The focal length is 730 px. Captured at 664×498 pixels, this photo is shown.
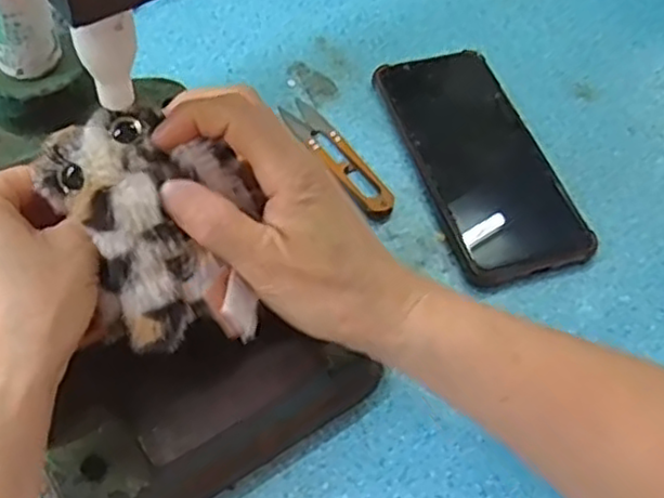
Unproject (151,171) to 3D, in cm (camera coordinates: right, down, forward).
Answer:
(-6.9, -3.0, 27.7)

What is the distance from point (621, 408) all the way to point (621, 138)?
0.239 m

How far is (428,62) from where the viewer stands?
478 millimetres

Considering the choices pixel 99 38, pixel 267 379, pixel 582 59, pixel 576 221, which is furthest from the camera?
pixel 582 59

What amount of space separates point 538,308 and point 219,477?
189 millimetres

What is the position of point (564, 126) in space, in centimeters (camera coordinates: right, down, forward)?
(15.0, -8.0, 47.4)

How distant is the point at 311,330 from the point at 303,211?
4.8cm

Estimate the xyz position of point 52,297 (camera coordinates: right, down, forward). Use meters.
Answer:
(-0.097, 0.017, 0.253)

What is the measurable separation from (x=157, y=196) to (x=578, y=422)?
7.26 inches

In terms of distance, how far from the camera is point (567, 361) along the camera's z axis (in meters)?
0.295

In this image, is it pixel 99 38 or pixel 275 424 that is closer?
pixel 99 38

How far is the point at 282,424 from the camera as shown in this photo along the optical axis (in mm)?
334

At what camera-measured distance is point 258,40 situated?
0.493 metres

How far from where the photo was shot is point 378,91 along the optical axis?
468 millimetres

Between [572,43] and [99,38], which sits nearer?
[99,38]

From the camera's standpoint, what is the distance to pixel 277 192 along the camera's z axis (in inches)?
11.17

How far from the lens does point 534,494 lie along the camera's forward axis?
344 mm

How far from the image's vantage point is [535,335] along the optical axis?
0.989 feet

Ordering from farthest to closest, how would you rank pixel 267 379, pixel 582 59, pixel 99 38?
pixel 582 59 → pixel 267 379 → pixel 99 38

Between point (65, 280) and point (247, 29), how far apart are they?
11.44 inches

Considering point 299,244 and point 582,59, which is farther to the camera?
point 582,59

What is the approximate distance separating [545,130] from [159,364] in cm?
28.8

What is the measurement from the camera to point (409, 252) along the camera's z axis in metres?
0.414
